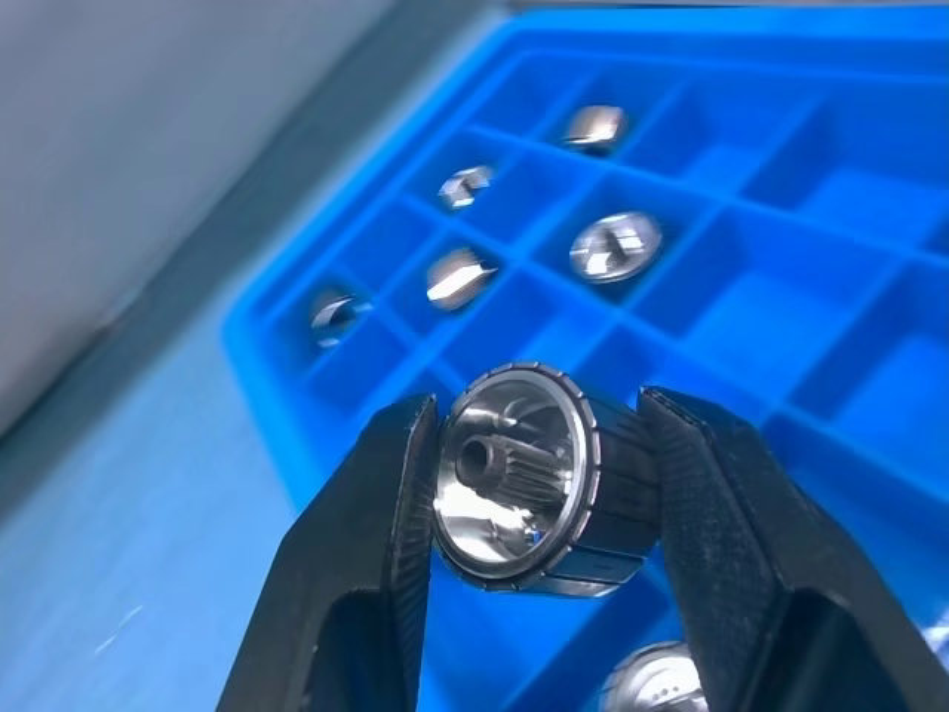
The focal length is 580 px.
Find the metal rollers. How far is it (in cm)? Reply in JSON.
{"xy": [519, 481], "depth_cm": 9.0}
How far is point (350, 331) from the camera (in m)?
0.269
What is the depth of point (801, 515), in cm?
6.6
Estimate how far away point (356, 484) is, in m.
0.075
